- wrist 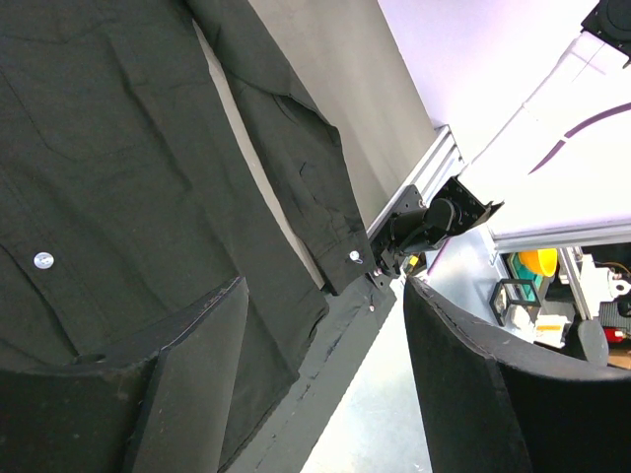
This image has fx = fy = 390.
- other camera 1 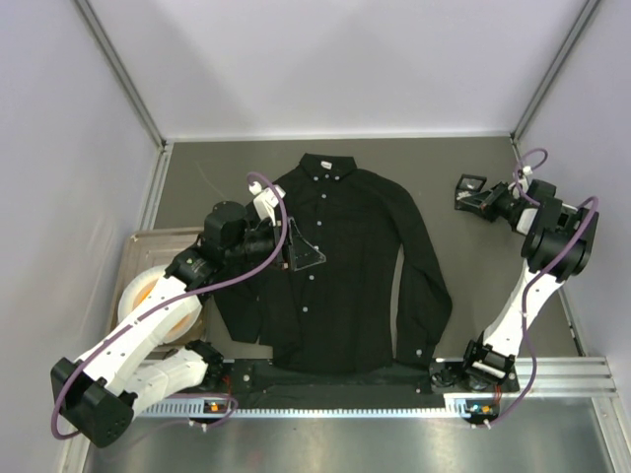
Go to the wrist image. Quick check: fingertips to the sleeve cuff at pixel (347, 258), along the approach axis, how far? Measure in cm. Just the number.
21.0
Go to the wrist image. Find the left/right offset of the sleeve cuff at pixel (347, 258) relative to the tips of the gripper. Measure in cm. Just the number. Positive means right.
3.1
